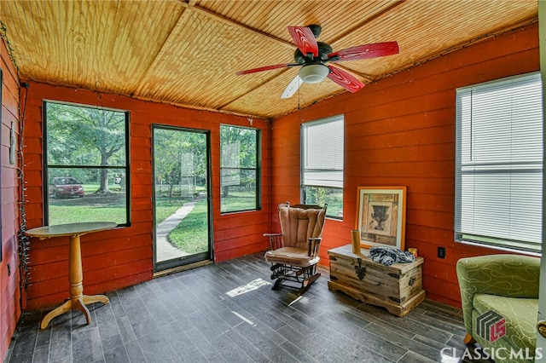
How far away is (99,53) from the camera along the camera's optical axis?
243cm

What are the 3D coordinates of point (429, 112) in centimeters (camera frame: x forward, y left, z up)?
(293, -179, 78)

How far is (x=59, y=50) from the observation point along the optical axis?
7.73ft

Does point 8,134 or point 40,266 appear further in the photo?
point 40,266

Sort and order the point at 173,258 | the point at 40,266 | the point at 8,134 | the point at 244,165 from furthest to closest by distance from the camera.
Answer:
the point at 244,165
the point at 173,258
the point at 40,266
the point at 8,134

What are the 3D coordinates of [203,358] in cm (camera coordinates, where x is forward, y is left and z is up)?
(208, 56, -143)

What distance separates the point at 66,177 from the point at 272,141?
3262 millimetres

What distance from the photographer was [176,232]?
13.2 ft

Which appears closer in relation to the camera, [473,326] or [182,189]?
[473,326]

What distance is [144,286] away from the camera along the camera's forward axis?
3457 mm

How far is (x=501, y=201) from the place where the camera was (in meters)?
2.49

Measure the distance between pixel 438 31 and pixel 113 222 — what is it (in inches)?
158

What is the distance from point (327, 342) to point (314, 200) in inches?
94.7

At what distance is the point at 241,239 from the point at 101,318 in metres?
2.36

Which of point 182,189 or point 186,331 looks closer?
point 186,331

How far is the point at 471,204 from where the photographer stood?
267 cm

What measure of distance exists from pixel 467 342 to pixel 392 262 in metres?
0.84

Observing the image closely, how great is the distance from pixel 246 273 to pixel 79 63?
3.27 metres

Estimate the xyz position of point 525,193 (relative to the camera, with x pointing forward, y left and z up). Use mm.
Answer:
(2344, -2312, -113)

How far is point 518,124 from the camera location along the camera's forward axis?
238cm

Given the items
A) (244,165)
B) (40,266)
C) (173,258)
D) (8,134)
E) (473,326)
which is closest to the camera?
(473,326)

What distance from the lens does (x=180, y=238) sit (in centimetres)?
407

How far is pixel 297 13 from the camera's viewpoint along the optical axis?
2.06 meters
